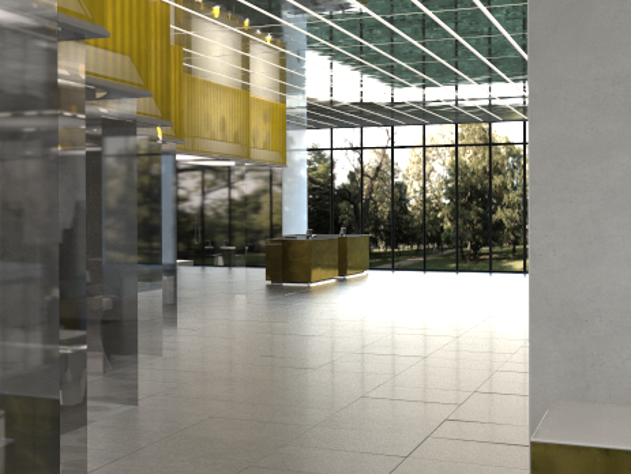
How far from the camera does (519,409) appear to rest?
15.6 m

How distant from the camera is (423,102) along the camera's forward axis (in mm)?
40075

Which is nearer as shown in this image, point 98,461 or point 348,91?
point 98,461

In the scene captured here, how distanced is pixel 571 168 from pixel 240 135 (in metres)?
24.1

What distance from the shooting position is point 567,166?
10.1m

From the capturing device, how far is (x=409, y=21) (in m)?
22.7

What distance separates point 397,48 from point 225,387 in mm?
12081

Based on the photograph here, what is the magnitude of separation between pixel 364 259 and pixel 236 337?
2484 centimetres

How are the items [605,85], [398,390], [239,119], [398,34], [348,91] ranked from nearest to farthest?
[605,85] < [398,390] < [398,34] < [239,119] < [348,91]

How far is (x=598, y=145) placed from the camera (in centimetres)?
1004

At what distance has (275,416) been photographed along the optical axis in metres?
14.3

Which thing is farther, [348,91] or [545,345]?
[348,91]

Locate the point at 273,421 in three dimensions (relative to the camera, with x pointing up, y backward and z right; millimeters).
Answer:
(-2127, -13899, -512)

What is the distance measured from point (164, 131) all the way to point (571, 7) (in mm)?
14473

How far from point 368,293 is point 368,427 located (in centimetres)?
2236

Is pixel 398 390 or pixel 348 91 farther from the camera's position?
pixel 348 91

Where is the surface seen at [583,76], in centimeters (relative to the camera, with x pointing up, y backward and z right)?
(125, -1005, 198)

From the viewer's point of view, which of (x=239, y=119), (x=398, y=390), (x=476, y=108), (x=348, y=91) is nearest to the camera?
(x=398, y=390)

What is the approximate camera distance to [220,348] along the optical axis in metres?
21.1

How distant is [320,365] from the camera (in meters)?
19.1

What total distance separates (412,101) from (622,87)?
29.6m

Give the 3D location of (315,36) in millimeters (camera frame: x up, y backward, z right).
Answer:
(3985, -24047, -36)

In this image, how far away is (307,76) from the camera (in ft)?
104
